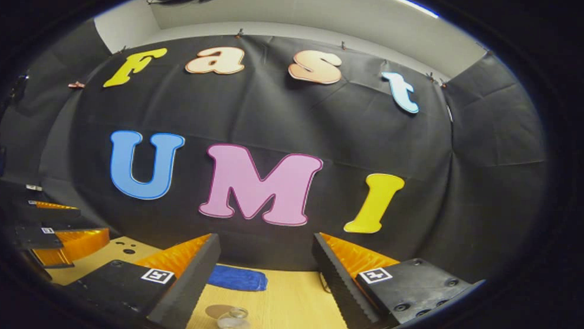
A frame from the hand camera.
What's the depth to pixel (119,81)?

534 millimeters

What's the extra depth of pixel (134,99) beyond pixel (127,273)?

512 millimeters

How far is pixel (399,233) from where the picture was taken?

788 millimeters

Tell me how far it is between pixel (175,87) and pixel (313,198).

758 millimeters

What distance separates pixel (313,198) from the camera?

717 millimeters

Depth of pixel (240,142) from the viewer?

681 millimeters

Along the viewing direction, how far away is pixel (175,87)?

642 millimeters

